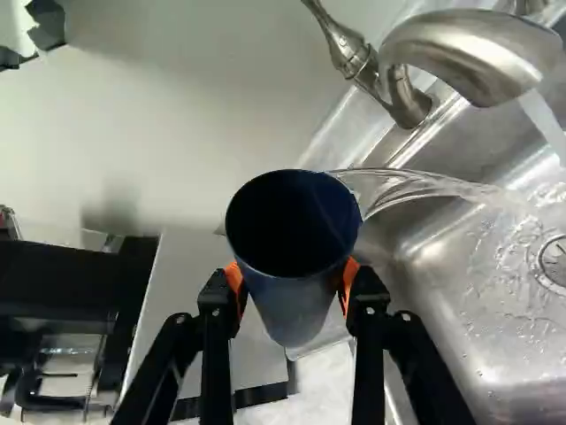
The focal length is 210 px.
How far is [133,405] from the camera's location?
8.0 cm

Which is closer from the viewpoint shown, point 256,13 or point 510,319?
point 256,13

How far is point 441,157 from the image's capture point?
0.368m

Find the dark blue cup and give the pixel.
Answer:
(295, 305)

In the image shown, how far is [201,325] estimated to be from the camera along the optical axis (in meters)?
0.123

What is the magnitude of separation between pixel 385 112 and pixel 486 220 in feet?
0.965

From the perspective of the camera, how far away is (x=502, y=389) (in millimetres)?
338

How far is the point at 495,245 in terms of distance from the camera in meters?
0.397

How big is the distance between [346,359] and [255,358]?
0.607ft

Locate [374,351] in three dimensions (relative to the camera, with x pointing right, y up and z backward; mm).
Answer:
(40, -63, -102)

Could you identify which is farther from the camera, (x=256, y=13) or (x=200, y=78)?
(x=200, y=78)

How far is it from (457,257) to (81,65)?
762 mm

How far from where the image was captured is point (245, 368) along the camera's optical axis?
41.1 centimetres

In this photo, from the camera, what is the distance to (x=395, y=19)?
0.339 m

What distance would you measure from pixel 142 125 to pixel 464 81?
1.596 ft

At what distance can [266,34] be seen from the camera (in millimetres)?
331

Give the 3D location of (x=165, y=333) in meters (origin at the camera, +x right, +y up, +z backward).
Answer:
(-0.066, -0.059, -0.112)

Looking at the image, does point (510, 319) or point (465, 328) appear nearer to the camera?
point (510, 319)
